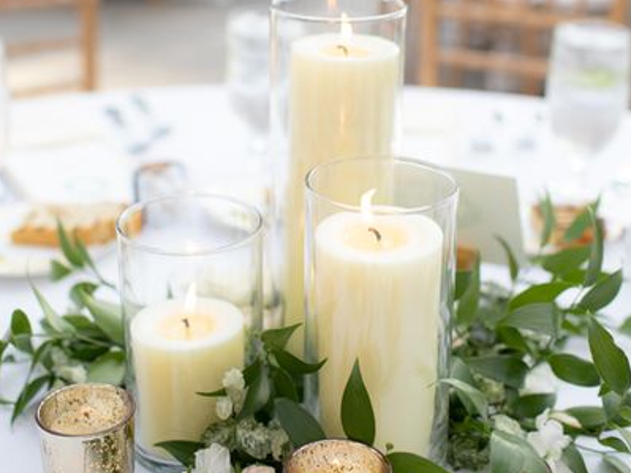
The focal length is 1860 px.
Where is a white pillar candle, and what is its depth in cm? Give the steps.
Location: (336, 121)
Edge pixels: (285, 320), (358, 35)
Span in the image = √((358 - 285)² + (320 - 35)²) = 294 px
Actual span ≈ 19.9 cm
Distance = focal length · actual span / span in the image = 1860 · 19.9 / 294 = 125.9 cm
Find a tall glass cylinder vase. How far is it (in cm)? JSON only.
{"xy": [328, 105], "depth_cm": 125.7}
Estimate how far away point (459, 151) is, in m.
1.73
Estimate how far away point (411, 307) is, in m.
1.15
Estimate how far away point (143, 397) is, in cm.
118.5
